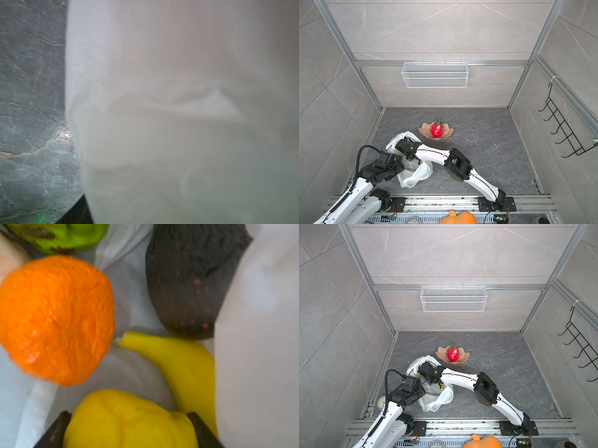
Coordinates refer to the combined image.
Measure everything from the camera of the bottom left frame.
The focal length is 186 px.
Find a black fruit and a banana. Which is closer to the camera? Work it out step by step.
Black fruit: at (192, 252), depth ≈ 8.1 cm
Banana: at (186, 366), depth ≈ 10.3 cm
Depths: 8.1 < 10.3
Closer: black fruit
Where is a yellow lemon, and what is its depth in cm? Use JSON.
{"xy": [130, 440], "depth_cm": 6.8}
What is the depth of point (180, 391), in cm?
10.4
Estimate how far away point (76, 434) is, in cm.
7.3
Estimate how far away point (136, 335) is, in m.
0.108
